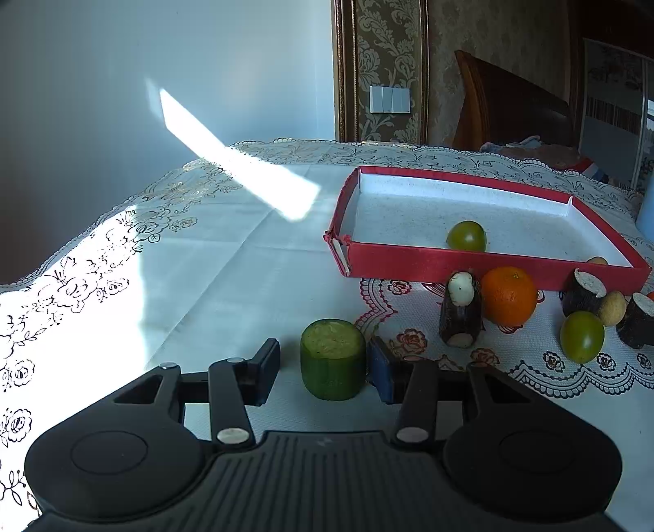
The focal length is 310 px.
Question: Distance from camera to the spot at 170,398: does it exceed 30 millimeters?
Answer: yes

Question: How far is the spot at 376,300 from me, looking through this camera?
Answer: Around 206 millimeters.

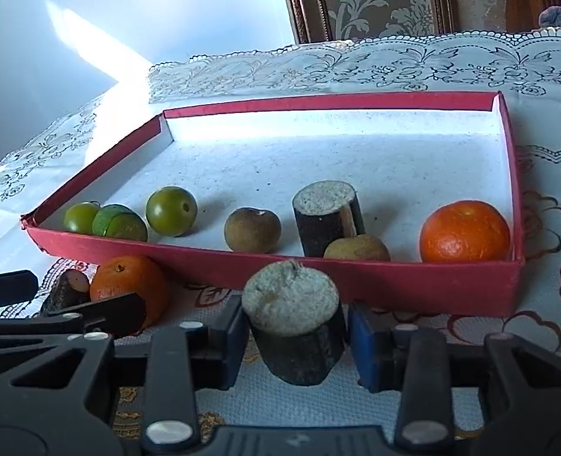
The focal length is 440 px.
Question: Distance from camera to the spot at 375,330: does it exceed 130 millimeters?
Answer: no

Question: How far is the spot at 517,138 from me, looking through this camera?
Answer: Around 287 millimeters.

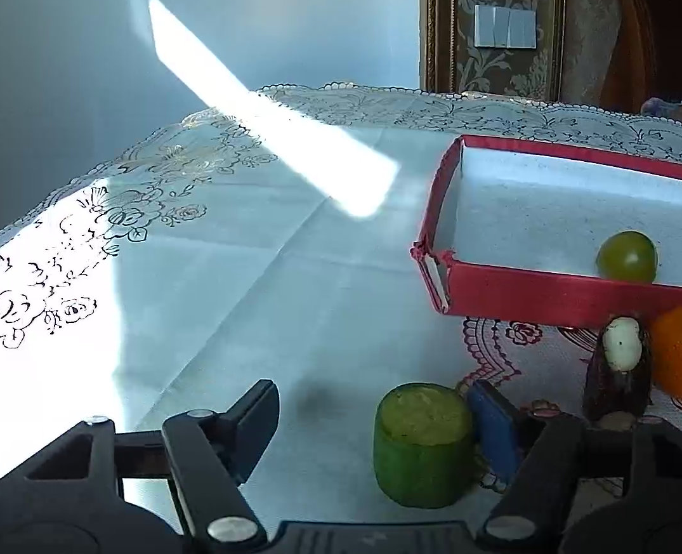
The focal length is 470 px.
Question: Distance from camera to the spot at 629,90: does it exceed 620 millimeters?
Answer: yes

Question: How far is the spot at 79,9 from me, looking through this camera?
Answer: Around 607 millimeters.

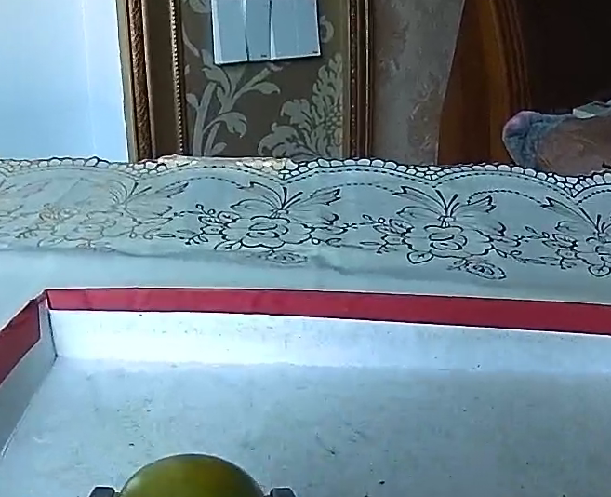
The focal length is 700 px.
Question: Distance from camera to the spot at 128,396: does it exceed 390 millimeters?
Answer: no

Question: How far is the spot at 237,442 from me, looking through this camera?
Answer: Around 257 millimeters.

